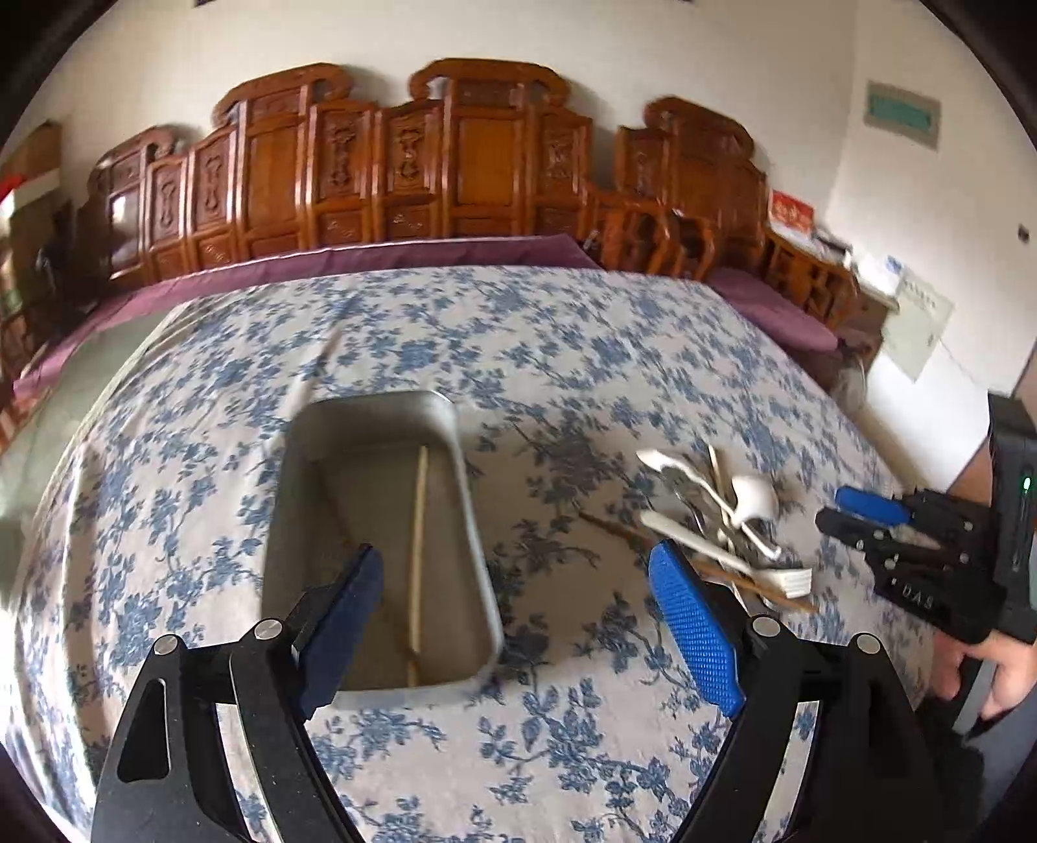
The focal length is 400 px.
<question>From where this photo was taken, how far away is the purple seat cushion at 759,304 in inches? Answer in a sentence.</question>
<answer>The purple seat cushion at 759,304 sits about 38.1 inches away.</answer>
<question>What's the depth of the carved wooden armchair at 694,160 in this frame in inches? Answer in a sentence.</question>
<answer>Its depth is about 43.7 inches.</answer>
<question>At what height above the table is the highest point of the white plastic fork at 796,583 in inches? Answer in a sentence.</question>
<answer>Its top is 1.0 inches up.</answer>
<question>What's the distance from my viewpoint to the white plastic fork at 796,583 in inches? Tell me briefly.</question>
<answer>Somewhere near 9.1 inches.</answer>
